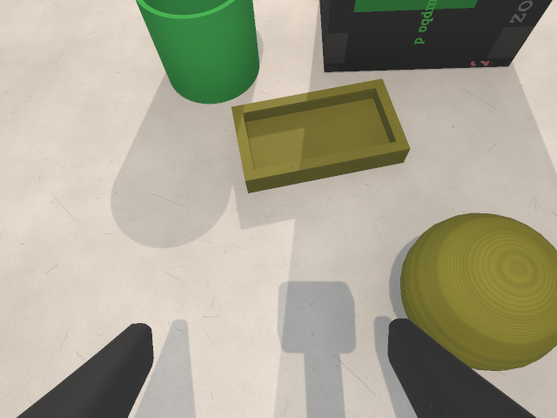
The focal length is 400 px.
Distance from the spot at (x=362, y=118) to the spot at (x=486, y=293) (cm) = 11.6 cm
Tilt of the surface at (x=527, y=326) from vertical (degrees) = 54°
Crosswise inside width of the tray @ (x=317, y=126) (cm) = 3.4 cm
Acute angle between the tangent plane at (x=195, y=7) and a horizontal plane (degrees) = 90°
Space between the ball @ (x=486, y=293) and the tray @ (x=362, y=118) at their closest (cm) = 4.6 cm
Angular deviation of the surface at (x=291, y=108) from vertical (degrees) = 2°
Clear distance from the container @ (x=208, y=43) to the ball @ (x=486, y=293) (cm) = 12.5 cm
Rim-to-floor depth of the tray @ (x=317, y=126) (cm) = 0.8 cm
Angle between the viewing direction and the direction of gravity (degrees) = 24°
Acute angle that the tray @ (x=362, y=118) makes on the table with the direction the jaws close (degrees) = 10°
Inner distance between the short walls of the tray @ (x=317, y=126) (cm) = 7.1 cm
